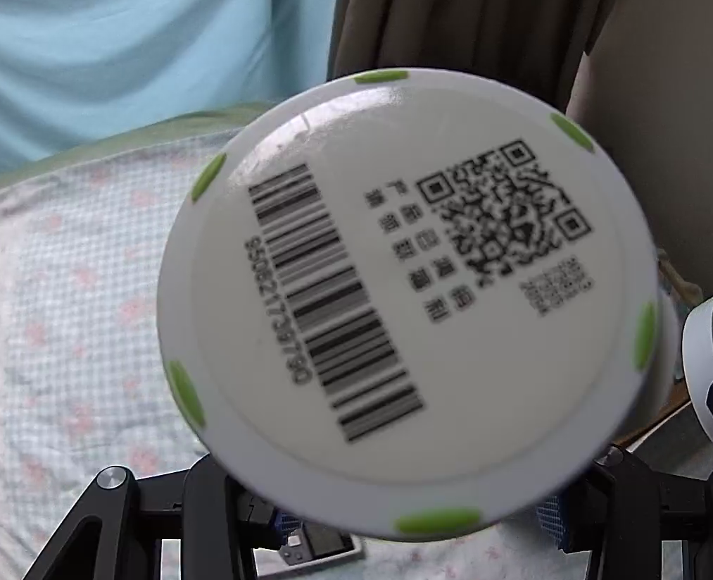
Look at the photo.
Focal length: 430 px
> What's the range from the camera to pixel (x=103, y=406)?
44.9 centimeters
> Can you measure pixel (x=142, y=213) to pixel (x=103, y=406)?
30.0 centimeters
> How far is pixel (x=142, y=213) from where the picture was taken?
61.0 centimeters
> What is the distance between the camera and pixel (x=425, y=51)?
82.2 centimeters
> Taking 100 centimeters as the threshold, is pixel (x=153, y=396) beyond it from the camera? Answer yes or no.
no
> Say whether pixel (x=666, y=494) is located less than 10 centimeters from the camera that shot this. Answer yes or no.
yes
